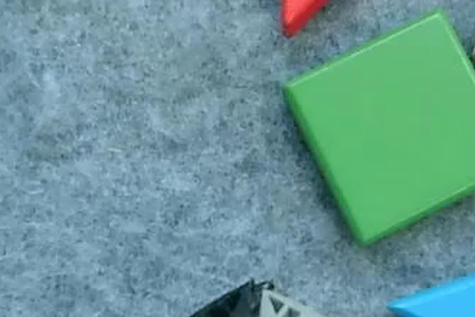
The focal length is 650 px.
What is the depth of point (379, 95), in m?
0.126
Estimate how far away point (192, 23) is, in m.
0.138
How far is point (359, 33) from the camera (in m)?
0.136
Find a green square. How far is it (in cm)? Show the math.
Position in the image: (400, 124)
Endpoints: (361, 46), (441, 206)
Apparent size = sqrt((441 - 361)^2 + (206 - 46)^2) = 179 px
Physical size: about 3.5 cm
Depth = focal length * physical size / apparent size = 650 * 3.5 / 179 = 12.7 cm
